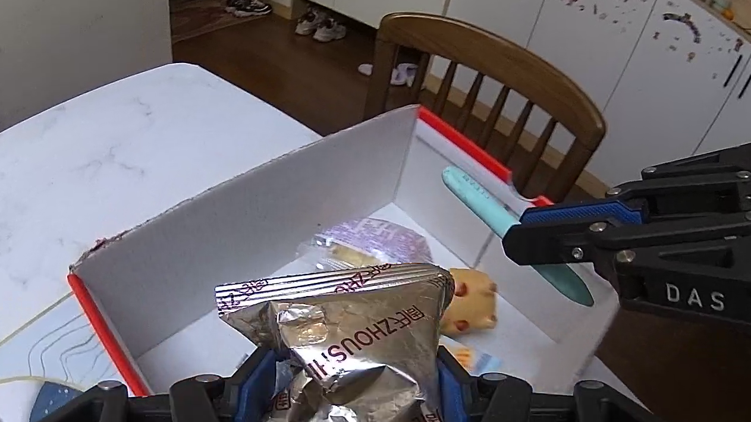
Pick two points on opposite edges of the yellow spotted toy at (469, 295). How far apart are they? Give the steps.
True size ≈ 4.5 cm
Endpoints: (468, 332), (470, 269)
Size in the image = √((470 − 468)² + (332 − 269)²) = 63 px
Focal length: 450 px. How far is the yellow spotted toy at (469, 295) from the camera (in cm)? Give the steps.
Distance = focal length × true size ÷ size in the image = 450 × 4.5 ÷ 63 = 32.1 cm
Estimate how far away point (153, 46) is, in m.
1.131
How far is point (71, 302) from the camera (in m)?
0.299
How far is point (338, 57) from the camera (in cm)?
222.2
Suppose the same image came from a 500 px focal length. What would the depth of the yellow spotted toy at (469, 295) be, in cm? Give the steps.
Distance = focal length × true size ÷ size in the image = 500 × 4.5 ÷ 63 = 35.7 cm
